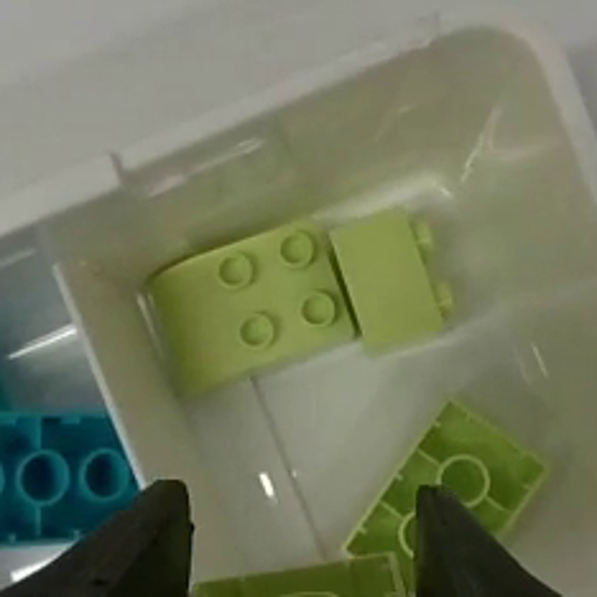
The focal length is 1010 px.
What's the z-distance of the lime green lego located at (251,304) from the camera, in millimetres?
The lime green lego located at (251,304) sits about 249 mm away.

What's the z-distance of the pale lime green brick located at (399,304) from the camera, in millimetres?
The pale lime green brick located at (399,304) sits about 241 mm away.

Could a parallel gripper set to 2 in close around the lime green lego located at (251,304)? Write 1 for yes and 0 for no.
1

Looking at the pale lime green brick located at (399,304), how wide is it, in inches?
It measures about 0.8 in.

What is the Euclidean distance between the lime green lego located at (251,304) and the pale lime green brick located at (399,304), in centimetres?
3.7 cm or so.

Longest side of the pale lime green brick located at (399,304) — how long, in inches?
Maybe 1.3 in.

